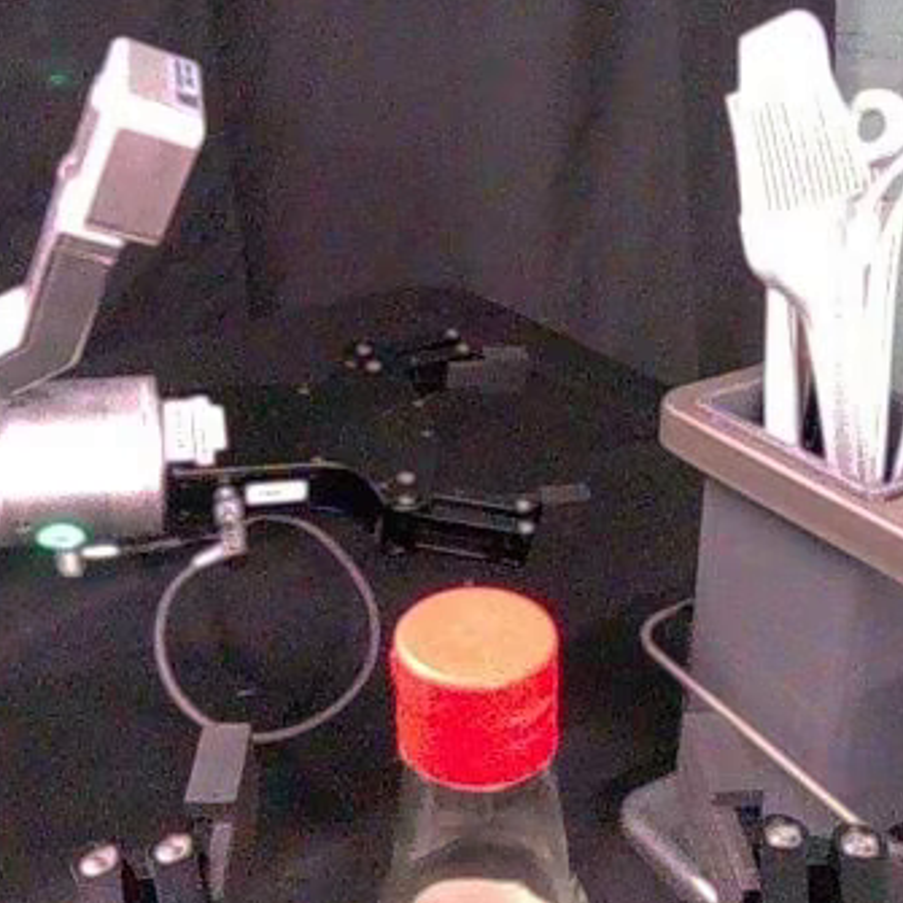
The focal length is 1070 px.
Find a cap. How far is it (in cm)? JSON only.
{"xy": [478, 645], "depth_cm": 18.5}
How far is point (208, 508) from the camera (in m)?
0.374
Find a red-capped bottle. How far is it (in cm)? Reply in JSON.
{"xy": [483, 893], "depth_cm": 18.8}
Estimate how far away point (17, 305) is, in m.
0.327
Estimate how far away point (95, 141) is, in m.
0.278
